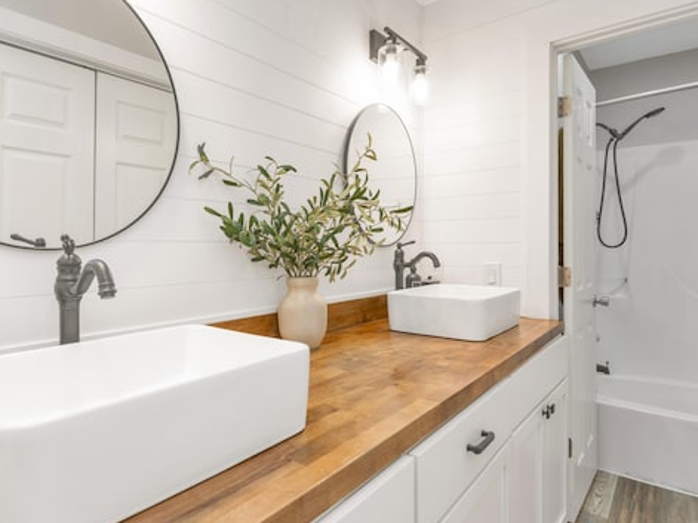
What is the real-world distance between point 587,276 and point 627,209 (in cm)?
122

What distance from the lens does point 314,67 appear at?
1.54 m

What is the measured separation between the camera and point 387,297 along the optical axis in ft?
5.58

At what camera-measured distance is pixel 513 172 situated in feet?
6.49

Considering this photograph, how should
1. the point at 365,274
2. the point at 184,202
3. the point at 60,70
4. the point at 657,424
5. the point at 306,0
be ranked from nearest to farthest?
1. the point at 60,70
2. the point at 184,202
3. the point at 306,0
4. the point at 365,274
5. the point at 657,424

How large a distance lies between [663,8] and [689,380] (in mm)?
2297

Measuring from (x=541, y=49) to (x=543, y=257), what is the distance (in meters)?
0.83

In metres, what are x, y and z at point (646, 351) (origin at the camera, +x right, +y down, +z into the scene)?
(1.89, 0.58, 3.15)

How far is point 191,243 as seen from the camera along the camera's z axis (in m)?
1.14

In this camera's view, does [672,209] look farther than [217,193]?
Yes

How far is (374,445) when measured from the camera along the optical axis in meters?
0.71

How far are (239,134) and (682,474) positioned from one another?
260 cm

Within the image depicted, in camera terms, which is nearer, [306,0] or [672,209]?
[306,0]

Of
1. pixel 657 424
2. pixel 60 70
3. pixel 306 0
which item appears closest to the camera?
pixel 60 70

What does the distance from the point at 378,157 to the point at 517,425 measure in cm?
106

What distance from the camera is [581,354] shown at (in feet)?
7.12

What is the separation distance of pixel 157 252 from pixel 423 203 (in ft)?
4.64

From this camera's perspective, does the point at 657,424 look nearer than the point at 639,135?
Yes

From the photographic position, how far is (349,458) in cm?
66

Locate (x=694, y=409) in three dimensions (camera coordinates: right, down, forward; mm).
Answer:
(1980, 853, 2880)

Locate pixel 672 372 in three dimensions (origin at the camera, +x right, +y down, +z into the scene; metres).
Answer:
(1.99, 0.69, 3.07)

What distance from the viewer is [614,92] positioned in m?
3.14

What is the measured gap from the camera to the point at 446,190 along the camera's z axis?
215cm
